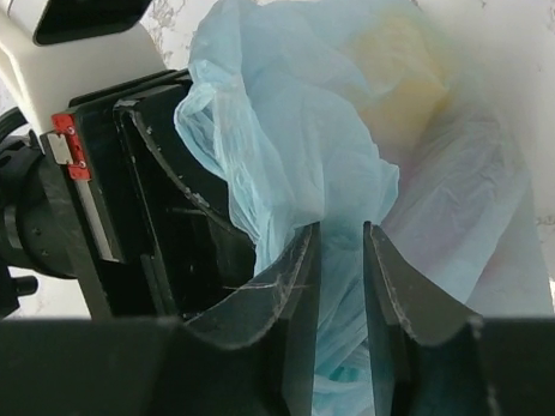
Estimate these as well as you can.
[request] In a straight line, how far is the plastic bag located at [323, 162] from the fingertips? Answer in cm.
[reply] I estimate 2.4cm.
